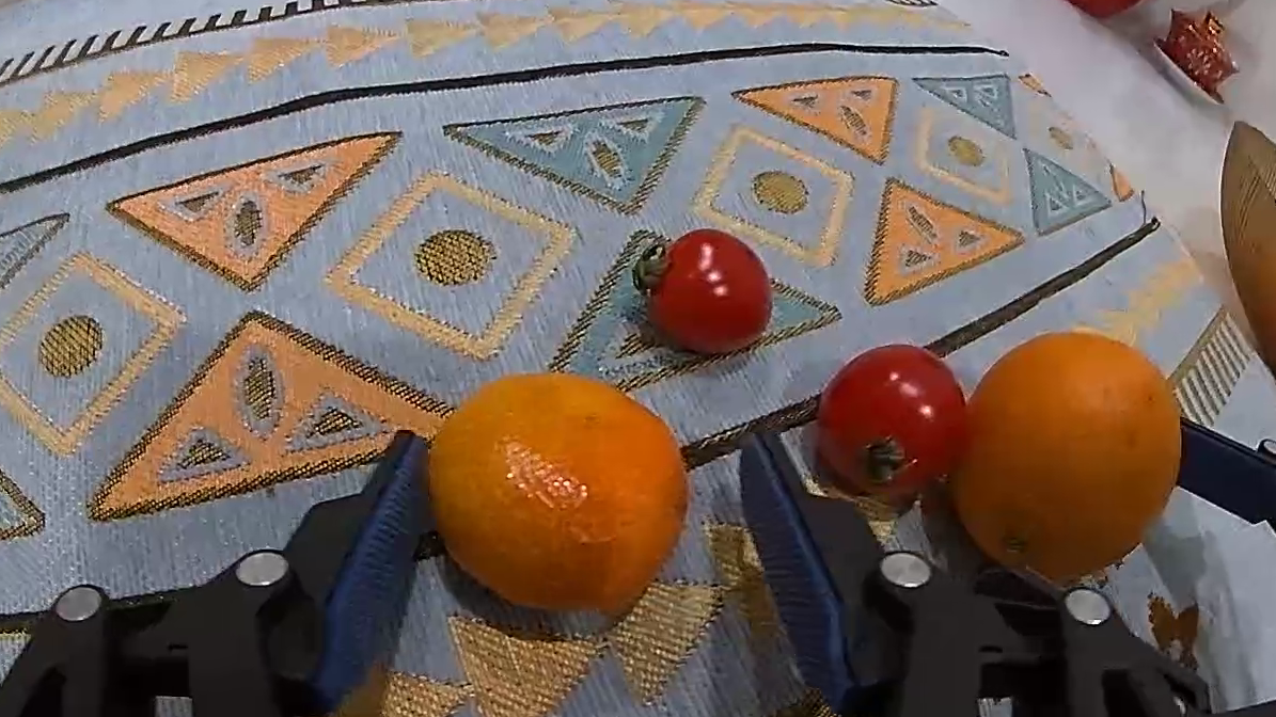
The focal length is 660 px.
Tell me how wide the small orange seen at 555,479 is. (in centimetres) About 4.3 centimetres, judging by the image.
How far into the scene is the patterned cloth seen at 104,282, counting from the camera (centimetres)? It's about 13.4 centimetres away.
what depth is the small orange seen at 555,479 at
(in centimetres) About 9.7 centimetres.
